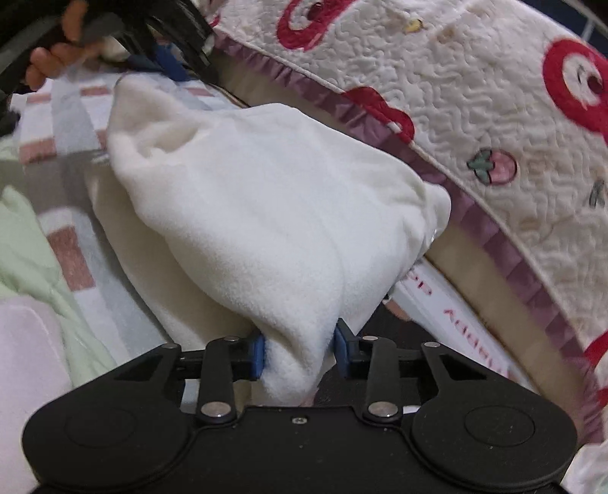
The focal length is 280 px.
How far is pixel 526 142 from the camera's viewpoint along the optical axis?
0.288 meters

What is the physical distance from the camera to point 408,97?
14.81 inches

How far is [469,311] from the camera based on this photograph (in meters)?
0.412

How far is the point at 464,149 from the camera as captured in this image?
0.359 metres

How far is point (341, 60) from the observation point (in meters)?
0.423

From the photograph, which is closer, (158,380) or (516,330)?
(158,380)

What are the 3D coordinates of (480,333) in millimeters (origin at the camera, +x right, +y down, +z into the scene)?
(294, 117, 379)

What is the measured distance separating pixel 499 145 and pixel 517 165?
0.132 ft

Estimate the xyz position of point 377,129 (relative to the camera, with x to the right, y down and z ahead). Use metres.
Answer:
(0.126, -0.214, 0.411)

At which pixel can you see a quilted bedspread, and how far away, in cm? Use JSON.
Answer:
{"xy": [494, 113], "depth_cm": 30.7}

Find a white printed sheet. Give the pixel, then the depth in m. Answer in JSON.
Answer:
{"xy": [456, 311], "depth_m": 0.385}

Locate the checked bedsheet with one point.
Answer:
(68, 243)

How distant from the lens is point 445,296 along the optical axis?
402 millimetres

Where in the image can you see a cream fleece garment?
[274, 212]

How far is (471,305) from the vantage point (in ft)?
1.417

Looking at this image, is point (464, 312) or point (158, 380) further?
point (464, 312)

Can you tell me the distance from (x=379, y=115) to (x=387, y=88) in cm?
5.1

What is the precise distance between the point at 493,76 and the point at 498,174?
160 mm

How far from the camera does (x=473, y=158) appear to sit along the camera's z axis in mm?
356

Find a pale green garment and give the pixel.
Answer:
(27,243)

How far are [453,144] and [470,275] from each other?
22.1 cm

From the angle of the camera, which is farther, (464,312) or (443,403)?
(464,312)
